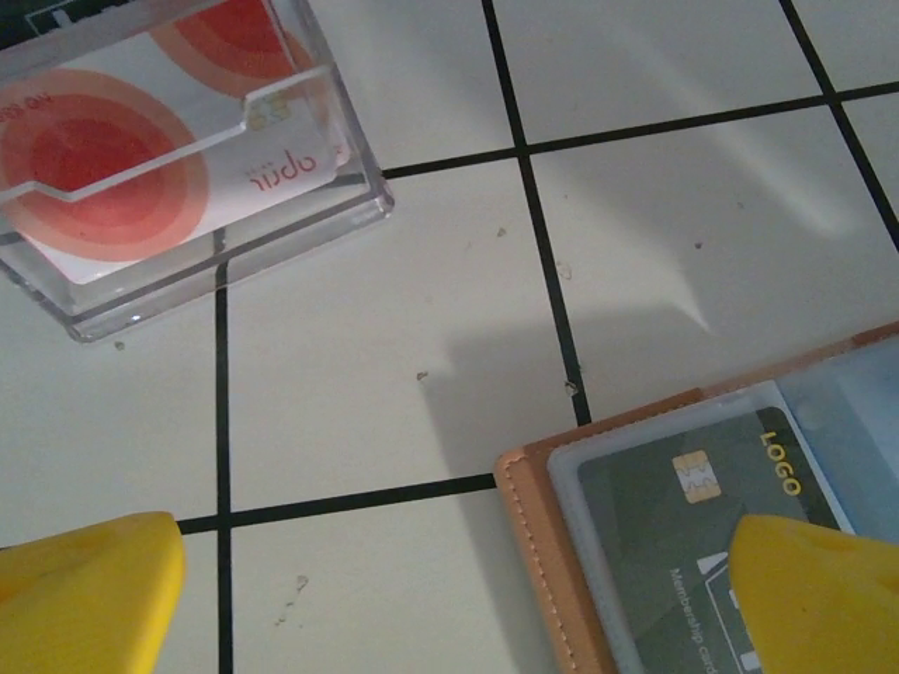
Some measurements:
Is it a move to the right to line the TCP up with the red-and-white card @ <141, 162>?
A: Yes
B: No

B

Camera-to-red-and-white card @ <141, 162> range?
A: 77 cm
B: 25 cm
C: 44 cm
D: 15 cm

D

How far is it, along the gripper's heading, from the fingertips to the dark card @ <660, 527>?
A: 6 cm
B: 4 cm
C: 3 cm
D: 9 cm

C

Vertically, in the tool's frame, how far is it from the tool tip's line to the red-and-white card @ <141, 162>?
A: up 5 cm
B: down 5 cm

A

Does reaching the dark card @ <660, 527> mean moving the hand left or right?
A: right
B: left

A

